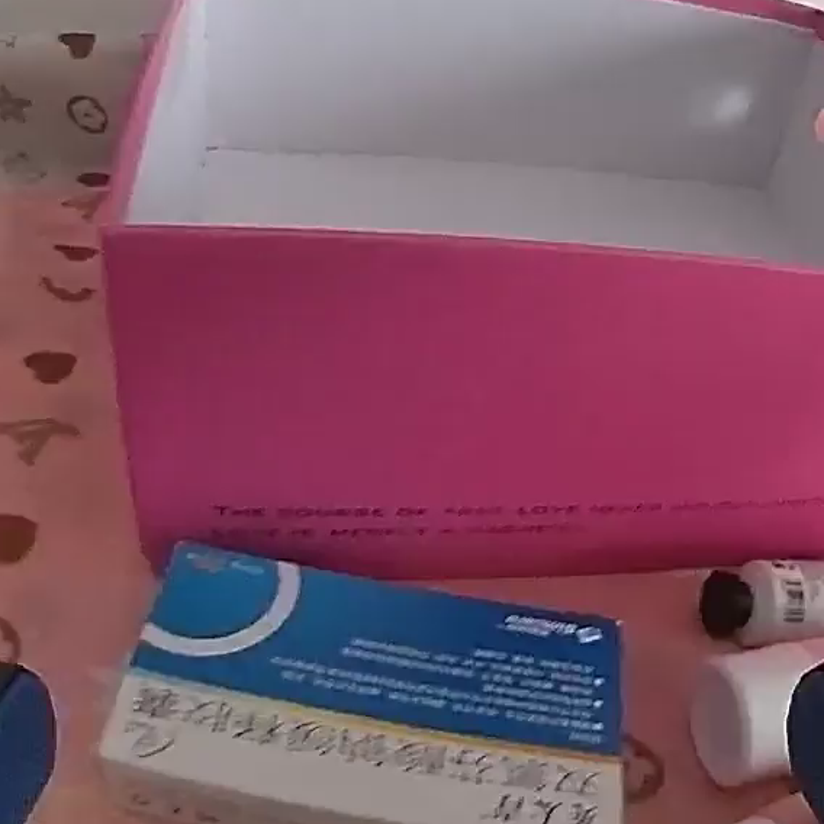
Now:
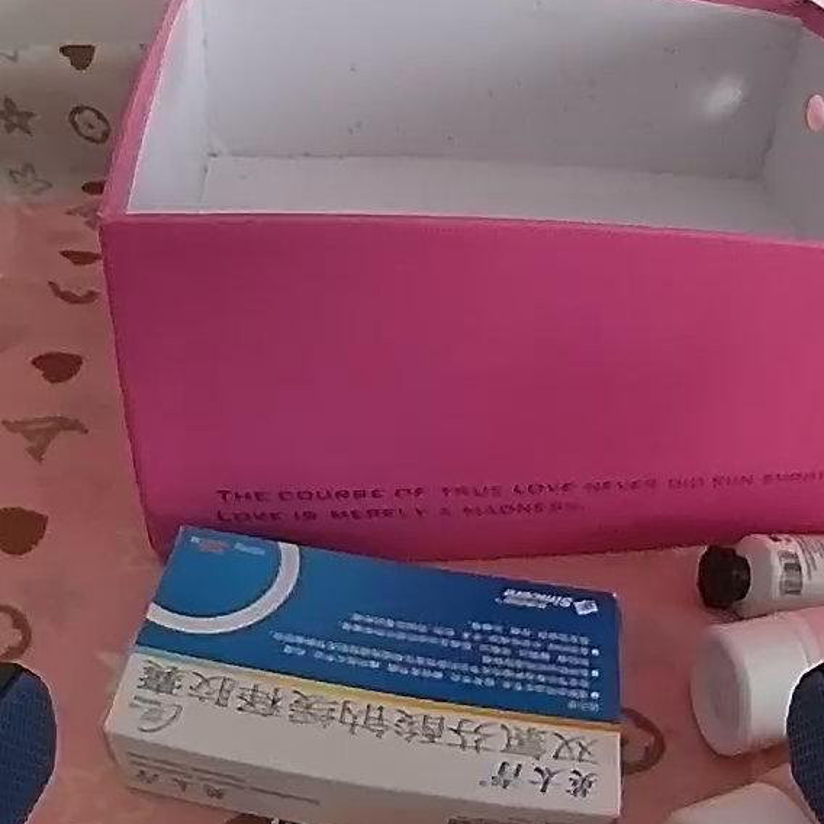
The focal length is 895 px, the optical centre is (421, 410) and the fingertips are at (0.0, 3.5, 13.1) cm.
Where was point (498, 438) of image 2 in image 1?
[500, 460]
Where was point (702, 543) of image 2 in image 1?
[706, 567]
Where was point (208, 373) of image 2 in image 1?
[199, 387]
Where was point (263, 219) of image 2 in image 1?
[270, 233]
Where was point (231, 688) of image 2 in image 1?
[228, 714]
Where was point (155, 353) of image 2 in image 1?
[156, 366]
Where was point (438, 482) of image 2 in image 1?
[442, 502]
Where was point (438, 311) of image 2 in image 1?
[439, 330]
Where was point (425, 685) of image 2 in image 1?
[426, 713]
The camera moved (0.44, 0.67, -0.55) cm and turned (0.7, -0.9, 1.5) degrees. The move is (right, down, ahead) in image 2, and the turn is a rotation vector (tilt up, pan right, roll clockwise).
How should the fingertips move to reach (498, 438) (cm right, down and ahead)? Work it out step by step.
In image 1: (500, 460)
Lens distortion: small
Corrected for the turn = (500, 460) rotated by (-0.7, 0.9, -1.5) degrees = (516, 469)
Parallax in y = 469 - 438 = 31 px
Pixels from centre = 469 - 410 = 59 px
Depth = (focal length · move down - pixels from centre · move ahead) / parallax = (895 · 0.67 - 59 · (-0.55)) / 31 = (599.65 - (-32.45)) / 31 = 632.1 / 31 = 20.4 cm
Right of the camera = (x - centre x) · depth / focal length = (498 - 421) · 20.4 / 895 = 1.8 cm
Down from the camera = (y - centre y) · depth / focal length = (438 - 410) · 20.4 / 895 = 0.6 cm
From the fingertips = (right, down, depth) - fingertips = (1.8, 0.6, 20.4) - (0.0, 3.5, 13.1) = (1.8, -2.9, 7.3) cm
If I closed now, would that point be between the fingertips? no
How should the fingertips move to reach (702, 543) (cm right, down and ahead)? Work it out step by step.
In image 1: (706, 567)
Lens distortion: small
Corrected for the turn = (706, 567) rotated by (-0.7, 0.9, -1.5) degrees = (726, 571)
Parallax in y = 571 - 543 = 28 px
Pixels from centre = 571 - 410 = 161 px
Depth = (focal length · move down - pixels from centre · move ahead) / parallax = (895 · 0.67 - 161 · (-0.55)) / 28 = (599.65 - (-88.55)) / 28 = 688.2 / 28 = 24.6 cm
Right of the camera ≈ 8.1 cm
Down from the camera ≈ 3.8 cm
From the fingertips = (right, down, depth) - fingertips = (8.1, 3.8, 24.6) - (0.0, 3.5, 13.1) = (8.1, 0.3, 11.5) cm
If I closed now, would that point be between the fingertips? no
